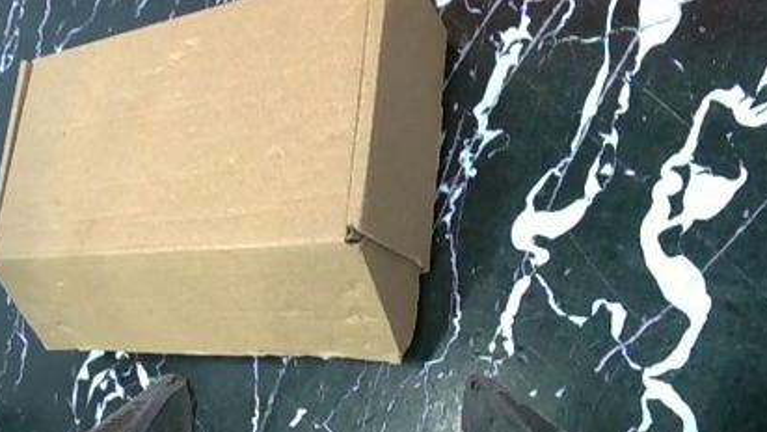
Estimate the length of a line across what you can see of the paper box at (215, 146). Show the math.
True span ≈ 12.7 cm
Edge pixels: (208, 354), (220, 6)
Span in pixels = √((220 - 208)² + (354 - 6)²) = 348 px
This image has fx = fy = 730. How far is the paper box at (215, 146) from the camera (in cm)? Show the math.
Depth = focal length × true span / span in pixels = 730 × 12.7 / 348 = 26.6 cm
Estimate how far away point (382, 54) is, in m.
0.221
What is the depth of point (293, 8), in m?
0.242
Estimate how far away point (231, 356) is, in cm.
29.1
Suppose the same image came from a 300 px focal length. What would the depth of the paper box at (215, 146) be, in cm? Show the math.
Depth = focal length × true span / span in pixels = 300 × 12.7 / 348 = 10.9 cm
